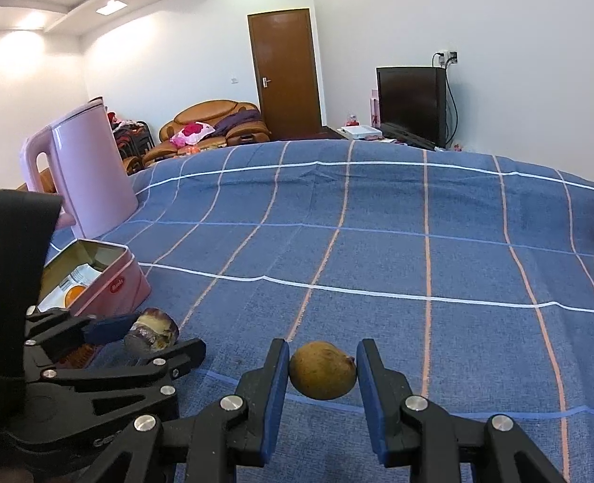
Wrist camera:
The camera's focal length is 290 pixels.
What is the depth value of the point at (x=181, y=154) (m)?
~2.774 m.
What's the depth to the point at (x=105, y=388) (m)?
~0.102 m.
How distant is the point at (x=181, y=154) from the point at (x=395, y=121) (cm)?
~210.7 cm.
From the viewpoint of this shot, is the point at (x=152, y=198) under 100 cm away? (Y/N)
Y.
